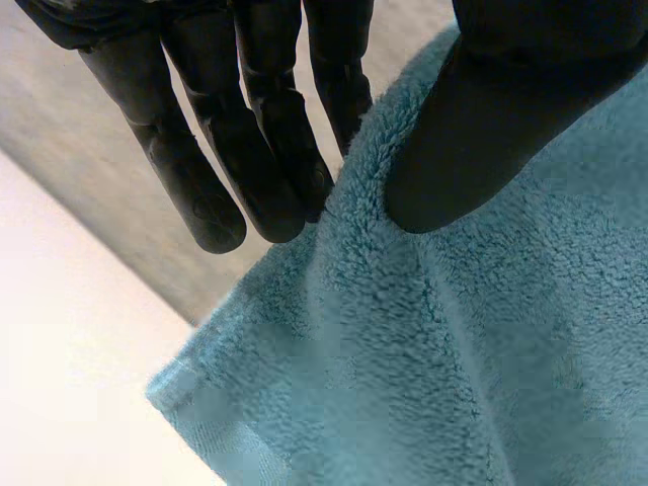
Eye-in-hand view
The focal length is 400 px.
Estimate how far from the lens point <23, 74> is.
642 mm.
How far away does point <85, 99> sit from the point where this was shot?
659 mm.
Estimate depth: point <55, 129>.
659 mm.
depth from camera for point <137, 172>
680 mm.
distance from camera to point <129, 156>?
675 mm.
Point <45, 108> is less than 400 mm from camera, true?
Nope.
